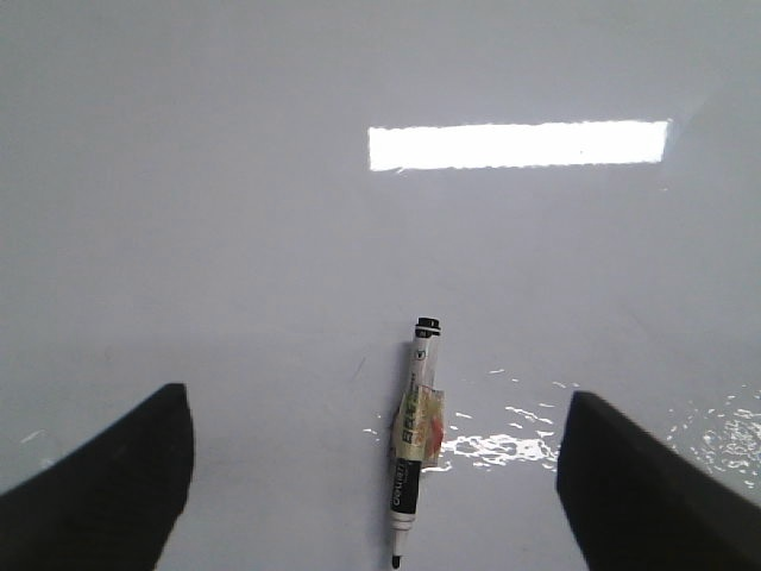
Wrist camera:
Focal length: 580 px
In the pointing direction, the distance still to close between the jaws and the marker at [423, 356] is 203 mm.
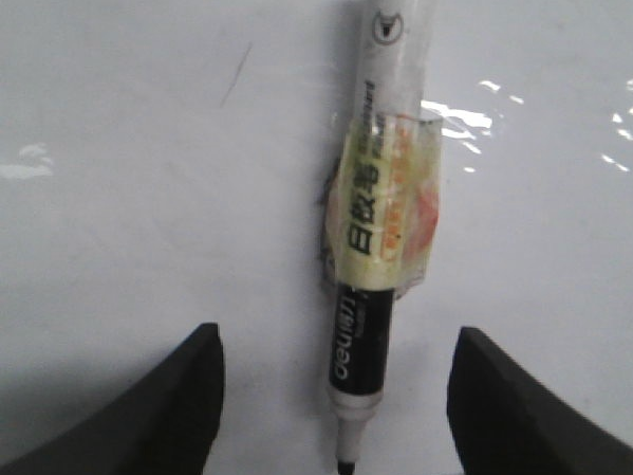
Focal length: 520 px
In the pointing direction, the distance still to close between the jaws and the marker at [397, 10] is 20 mm.
